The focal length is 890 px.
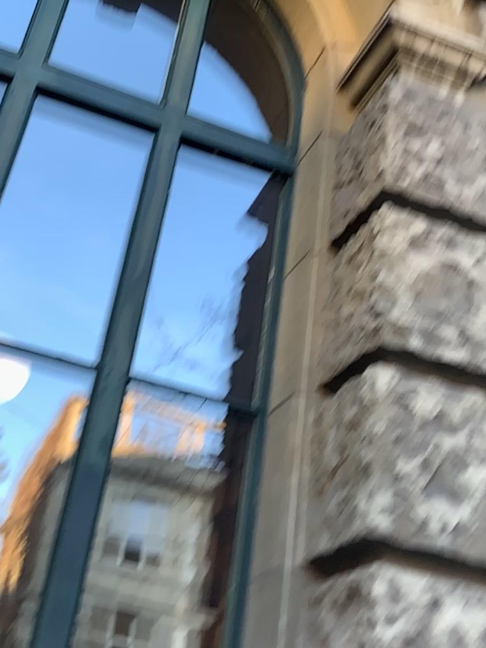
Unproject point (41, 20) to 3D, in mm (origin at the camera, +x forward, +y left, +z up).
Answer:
(3201, 752, 1128)

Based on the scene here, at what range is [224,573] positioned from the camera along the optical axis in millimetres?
2682

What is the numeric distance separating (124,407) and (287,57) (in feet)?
5.40

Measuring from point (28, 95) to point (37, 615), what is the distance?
1679 millimetres

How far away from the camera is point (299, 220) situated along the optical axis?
122 inches

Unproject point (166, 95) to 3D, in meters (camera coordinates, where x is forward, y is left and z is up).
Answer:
(3.27, 0.29, 0.86)

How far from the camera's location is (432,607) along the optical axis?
84.5 inches

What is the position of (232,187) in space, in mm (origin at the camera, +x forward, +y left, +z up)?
(3330, 39, 520)

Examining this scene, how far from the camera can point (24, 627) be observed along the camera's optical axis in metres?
2.38

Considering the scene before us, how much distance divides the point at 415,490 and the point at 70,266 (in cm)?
132

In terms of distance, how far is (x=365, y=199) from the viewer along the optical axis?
107 inches

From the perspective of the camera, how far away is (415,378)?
2.39 metres

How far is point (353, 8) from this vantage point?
10.8 ft

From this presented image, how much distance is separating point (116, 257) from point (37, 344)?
1.50 ft

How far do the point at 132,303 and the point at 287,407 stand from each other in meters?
0.60

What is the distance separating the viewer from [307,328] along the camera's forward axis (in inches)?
109

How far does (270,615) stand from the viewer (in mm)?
2448
